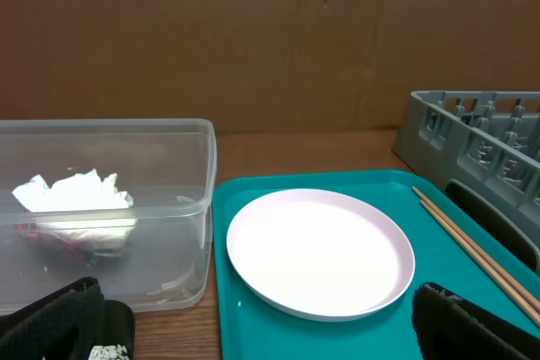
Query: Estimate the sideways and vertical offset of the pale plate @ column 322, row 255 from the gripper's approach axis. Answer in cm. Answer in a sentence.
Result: To line the gripper up with the pale plate @ column 322, row 255 in its own frame, it should move 6.4 centimeters to the right and 14.6 centimeters down.
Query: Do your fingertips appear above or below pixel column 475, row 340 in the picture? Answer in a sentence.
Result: The fingertips appear above pixel column 475, row 340 in the picture.
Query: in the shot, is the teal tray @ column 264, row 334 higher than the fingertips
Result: No.
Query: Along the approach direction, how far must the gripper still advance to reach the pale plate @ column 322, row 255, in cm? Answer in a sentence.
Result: The axial distance from the jaws to the pale plate @ column 322, row 255 is 19.8 centimeters.
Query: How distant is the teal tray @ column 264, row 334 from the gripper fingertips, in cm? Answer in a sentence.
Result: From the end effector fingertips to the teal tray @ column 264, row 334 it is 19.1 centimeters.
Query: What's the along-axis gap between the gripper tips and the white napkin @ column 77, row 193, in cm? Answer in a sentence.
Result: Ignoring sideways offset, the white napkin @ column 77, row 193 is ahead of the fingertips along the gripper's pointing direction by 21.6 centimeters.
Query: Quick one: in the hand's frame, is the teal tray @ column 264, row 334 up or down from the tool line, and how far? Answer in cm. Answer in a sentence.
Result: For the arm to point straight at the teal tray @ column 264, row 334, its up/down shift in gripper coordinates is 15.5 centimeters down.
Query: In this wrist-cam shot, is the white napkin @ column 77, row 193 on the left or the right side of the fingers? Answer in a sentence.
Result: In this image, the white napkin @ column 77, row 193 sits on the gripper's left.
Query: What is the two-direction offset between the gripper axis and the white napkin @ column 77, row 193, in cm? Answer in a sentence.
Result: In the gripper's frame, pointing the fingers straight at the white napkin @ column 77, row 193 calls for a shift of 18.5 centimeters to the left and 8.3 centimeters down.
